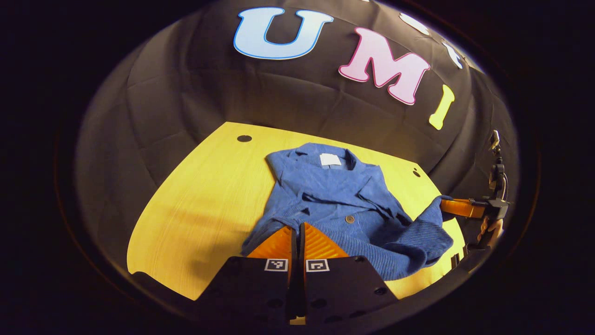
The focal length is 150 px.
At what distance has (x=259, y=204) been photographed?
1.028ft

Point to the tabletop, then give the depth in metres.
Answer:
(195, 204), 0.269 metres

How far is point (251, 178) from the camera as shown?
0.373 m

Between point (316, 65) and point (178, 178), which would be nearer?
point (178, 178)

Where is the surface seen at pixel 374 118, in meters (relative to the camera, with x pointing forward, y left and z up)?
(0.540, -0.326, 0.254)

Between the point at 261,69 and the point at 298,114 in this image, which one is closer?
the point at 261,69

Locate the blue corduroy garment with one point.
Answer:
[334, 186]

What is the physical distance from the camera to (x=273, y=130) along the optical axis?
1.974 feet

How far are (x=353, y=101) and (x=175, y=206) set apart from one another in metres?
0.677

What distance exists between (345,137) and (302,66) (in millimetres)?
391

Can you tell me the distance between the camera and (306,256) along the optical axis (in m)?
0.088

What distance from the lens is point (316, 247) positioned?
9.9 cm

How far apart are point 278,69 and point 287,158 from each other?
35.6 centimetres

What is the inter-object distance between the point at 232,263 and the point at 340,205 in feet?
0.926

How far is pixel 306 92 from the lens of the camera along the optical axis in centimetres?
47.0

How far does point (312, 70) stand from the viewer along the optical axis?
1.301 feet

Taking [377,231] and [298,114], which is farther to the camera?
[298,114]

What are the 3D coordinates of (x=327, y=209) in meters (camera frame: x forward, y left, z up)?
(0.306, -0.062, -0.093)

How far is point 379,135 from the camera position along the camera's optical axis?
23.36 inches
